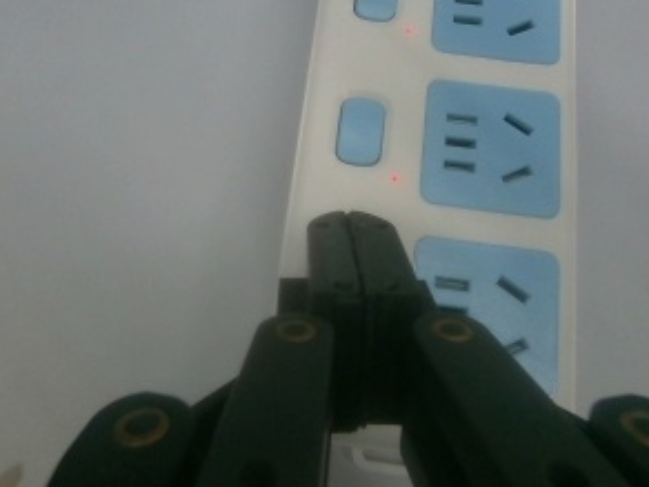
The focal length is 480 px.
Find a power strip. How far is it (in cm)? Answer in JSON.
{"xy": [436, 138], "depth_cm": 12.3}
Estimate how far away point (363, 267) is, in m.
0.083
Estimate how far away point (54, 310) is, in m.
0.139
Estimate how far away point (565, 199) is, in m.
0.119
